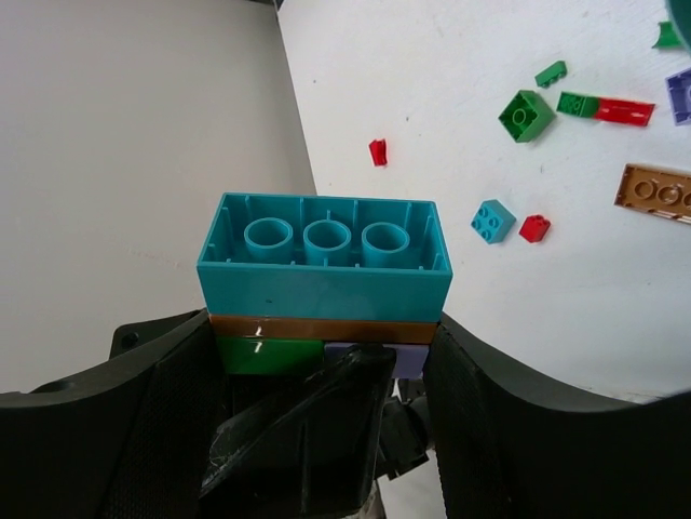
Viewed in portrait after an anticlockwise quarter-turn, does the teal-blue brick near (492, 222) lie toward the top or bottom?
=> top
Would the teal-blue brick near (492, 222) get closer to the centre if the camera's view shifted right?
=> yes
